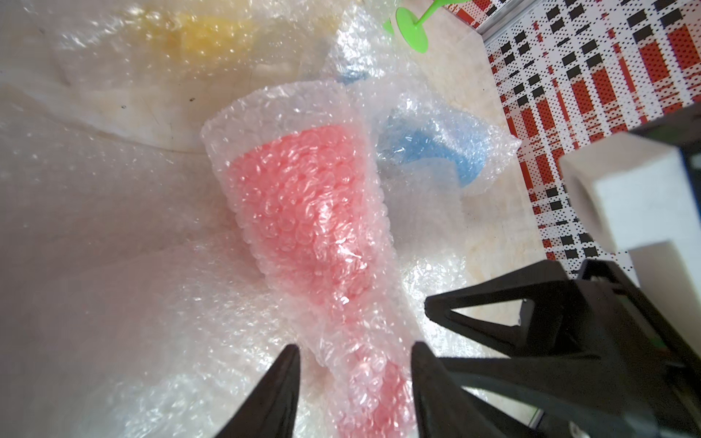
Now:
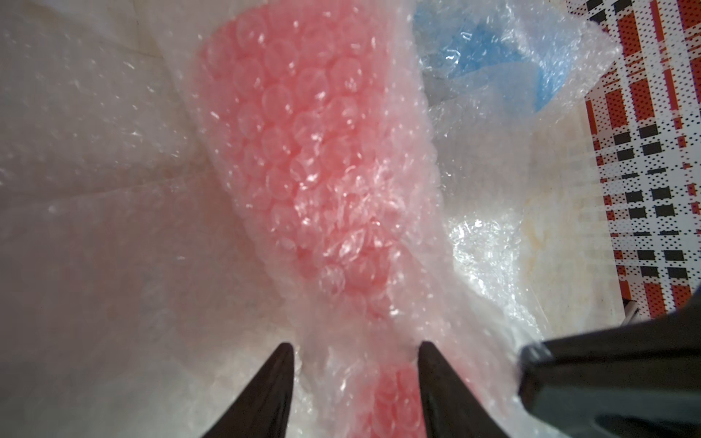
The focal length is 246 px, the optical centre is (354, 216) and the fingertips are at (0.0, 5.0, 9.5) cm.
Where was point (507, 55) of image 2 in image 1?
[438, 150]
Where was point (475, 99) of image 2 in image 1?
[418, 178]
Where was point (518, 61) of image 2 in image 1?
[446, 154]
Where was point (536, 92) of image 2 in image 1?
[460, 175]
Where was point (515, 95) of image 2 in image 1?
[445, 177]
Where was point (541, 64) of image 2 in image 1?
[465, 154]
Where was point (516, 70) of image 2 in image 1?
[444, 162]
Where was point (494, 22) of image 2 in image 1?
[427, 130]
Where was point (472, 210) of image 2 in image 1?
[423, 256]
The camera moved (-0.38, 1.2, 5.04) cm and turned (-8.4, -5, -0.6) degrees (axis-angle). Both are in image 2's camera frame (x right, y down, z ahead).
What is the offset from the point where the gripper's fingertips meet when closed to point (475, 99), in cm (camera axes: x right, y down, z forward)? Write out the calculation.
In image 1: (418, 178)
Lens distortion: small, but non-square pixels can throw off triangulation
Estimated depth ≈ 20.1 cm
Right of the camera ≈ 9.9 cm
Down from the camera ≈ -9.0 cm
From the fingertips = (right, down, depth) - fingertips = (9.9, -9.0, 20.1) - (0.0, 5.0, 9.5) = (9.9, -14.0, 10.6) cm
Is that point where the fingertips would close? no
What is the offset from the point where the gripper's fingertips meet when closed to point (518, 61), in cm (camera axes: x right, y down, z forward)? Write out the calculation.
In image 1: (446, 154)
Lens distortion: small, but non-square pixels can throw off triangulation
Estimated depth ≈ 18.3 cm
Right of the camera ≈ 12.2 cm
Down from the camera ≈ -10.8 cm
From the fingertips = (right, down, depth) - fingertips = (12.2, -10.8, 18.3) - (0.0, 5.0, 9.5) = (12.2, -15.8, 8.8) cm
Is that point where the fingertips would close? no
